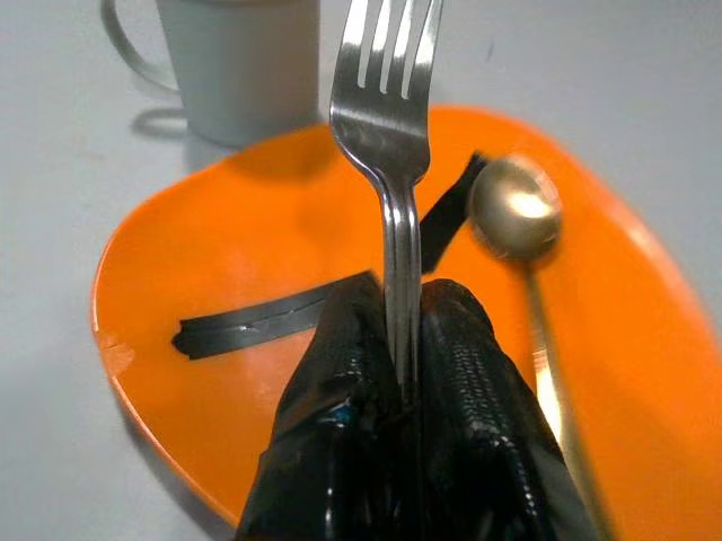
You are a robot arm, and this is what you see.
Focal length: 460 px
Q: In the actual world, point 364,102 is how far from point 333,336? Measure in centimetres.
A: 7 cm
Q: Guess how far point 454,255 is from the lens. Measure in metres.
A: 0.19 m
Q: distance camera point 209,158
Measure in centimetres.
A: 22 cm
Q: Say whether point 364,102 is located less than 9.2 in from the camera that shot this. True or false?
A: true
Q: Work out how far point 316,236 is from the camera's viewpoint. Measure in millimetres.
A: 187 mm
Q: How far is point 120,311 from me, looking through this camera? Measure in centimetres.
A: 15 cm
